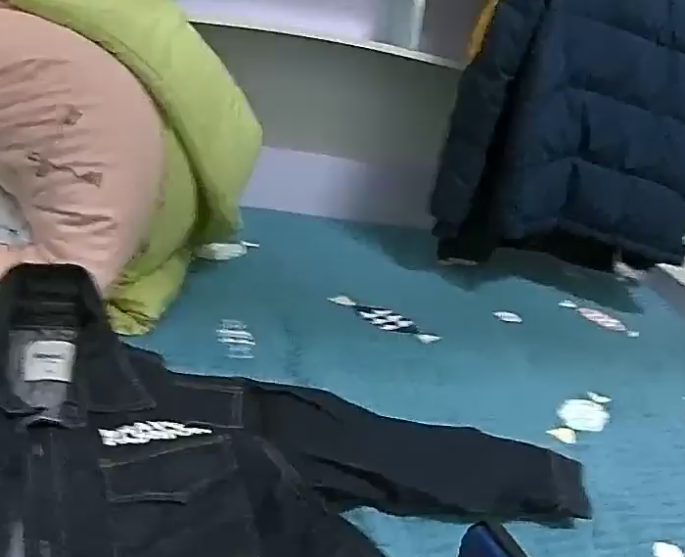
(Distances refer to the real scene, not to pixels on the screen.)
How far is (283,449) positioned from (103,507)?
169 millimetres

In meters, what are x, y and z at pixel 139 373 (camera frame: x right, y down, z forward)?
(-0.211, 0.098, 0.601)

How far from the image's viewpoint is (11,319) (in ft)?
1.825

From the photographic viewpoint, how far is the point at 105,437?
49.7 cm

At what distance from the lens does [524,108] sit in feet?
3.140

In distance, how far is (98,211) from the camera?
61.8cm

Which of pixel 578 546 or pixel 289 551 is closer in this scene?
pixel 289 551

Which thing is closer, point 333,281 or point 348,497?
point 348,497

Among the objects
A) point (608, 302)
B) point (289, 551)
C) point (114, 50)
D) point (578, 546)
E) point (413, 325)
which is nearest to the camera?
point (289, 551)

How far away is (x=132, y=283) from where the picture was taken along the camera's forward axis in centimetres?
72.2

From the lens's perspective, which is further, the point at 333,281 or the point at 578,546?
the point at 333,281

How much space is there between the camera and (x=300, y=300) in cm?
91.4

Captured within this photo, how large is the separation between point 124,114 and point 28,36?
0.491 ft

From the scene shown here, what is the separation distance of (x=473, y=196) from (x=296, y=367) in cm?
49.7

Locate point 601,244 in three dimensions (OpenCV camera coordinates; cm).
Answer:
(52.6, -8.1, 114.3)

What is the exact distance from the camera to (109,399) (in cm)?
55.8

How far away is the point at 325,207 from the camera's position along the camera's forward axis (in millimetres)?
1314

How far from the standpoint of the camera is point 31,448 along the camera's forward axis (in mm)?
454

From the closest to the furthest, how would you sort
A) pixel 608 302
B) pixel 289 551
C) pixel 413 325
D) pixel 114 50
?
1. pixel 289 551
2. pixel 114 50
3. pixel 413 325
4. pixel 608 302

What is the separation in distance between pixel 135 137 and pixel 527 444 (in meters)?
0.563

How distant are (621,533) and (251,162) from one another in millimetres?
725

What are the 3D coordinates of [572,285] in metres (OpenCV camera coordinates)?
(0.514, 0.003, 1.276)

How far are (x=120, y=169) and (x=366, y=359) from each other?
38.7 cm
